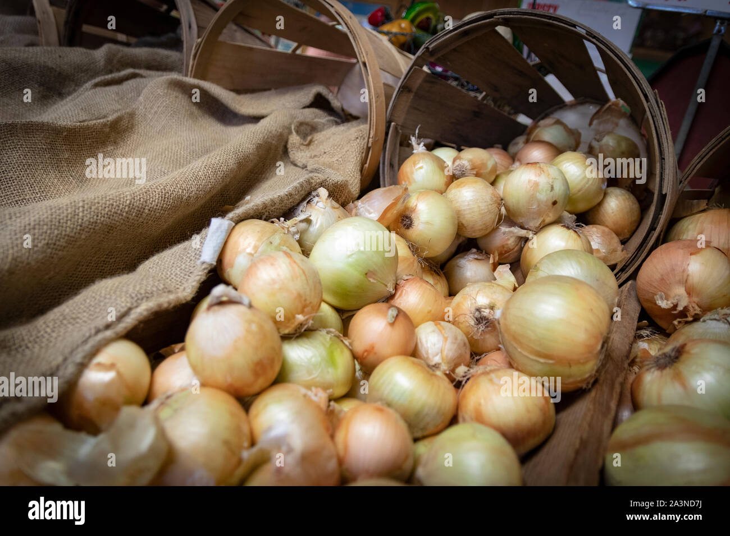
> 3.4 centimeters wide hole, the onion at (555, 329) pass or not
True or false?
false
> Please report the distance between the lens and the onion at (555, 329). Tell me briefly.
From the viewpoint of this photo, the onion at (555, 329) is 36.4 centimeters away.
